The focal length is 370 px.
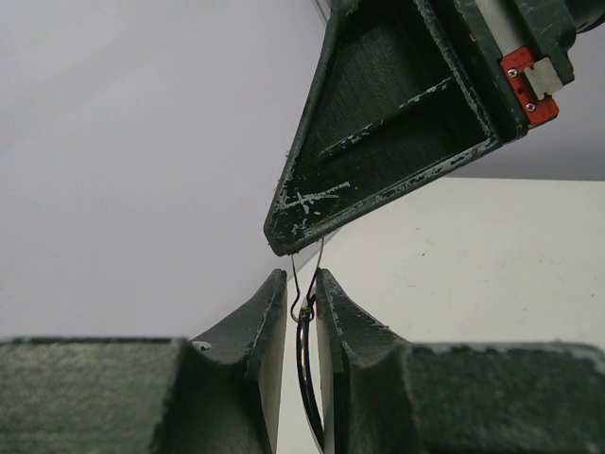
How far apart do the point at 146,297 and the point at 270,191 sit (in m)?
0.327

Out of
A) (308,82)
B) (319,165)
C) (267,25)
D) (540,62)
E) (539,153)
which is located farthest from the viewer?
(308,82)

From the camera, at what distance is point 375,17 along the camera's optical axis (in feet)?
0.389

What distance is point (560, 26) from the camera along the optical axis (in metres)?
0.096

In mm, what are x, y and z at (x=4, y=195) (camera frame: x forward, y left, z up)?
(564, 460, 55)

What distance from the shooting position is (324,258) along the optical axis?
82.1cm

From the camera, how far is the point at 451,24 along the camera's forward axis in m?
0.105

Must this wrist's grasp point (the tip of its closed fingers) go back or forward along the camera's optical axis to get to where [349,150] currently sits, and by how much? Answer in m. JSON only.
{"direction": "back", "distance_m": 0.022}

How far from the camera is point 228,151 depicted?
740mm

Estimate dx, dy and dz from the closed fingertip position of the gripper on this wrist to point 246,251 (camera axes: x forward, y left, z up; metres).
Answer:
(0.643, 0.121, -0.025)

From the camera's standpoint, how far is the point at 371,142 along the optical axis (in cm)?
12.6

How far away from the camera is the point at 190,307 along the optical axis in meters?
0.745

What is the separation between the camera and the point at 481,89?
0.107m

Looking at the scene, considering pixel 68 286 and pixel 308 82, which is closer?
pixel 68 286

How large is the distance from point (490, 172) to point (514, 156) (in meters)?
0.069

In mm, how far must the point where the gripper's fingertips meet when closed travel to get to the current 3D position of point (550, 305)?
447

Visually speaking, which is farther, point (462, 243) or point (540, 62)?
point (462, 243)

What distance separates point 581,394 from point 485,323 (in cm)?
51.9

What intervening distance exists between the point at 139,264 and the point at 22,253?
6.99 inches

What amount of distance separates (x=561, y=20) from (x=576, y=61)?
0.600 metres

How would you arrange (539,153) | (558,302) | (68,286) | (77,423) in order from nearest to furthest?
1. (77,423)
2. (558,302)
3. (68,286)
4. (539,153)

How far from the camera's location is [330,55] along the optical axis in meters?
0.118

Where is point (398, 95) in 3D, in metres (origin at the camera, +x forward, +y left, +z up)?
(0.122, -0.032, 0.045)

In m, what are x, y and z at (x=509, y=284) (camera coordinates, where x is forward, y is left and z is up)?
(0.516, -0.290, -0.075)

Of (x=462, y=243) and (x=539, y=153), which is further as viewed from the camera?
(x=539, y=153)

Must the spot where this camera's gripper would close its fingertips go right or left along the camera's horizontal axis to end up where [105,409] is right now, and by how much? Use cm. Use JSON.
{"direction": "left", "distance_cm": 1.7}

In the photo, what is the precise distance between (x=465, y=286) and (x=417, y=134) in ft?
1.618
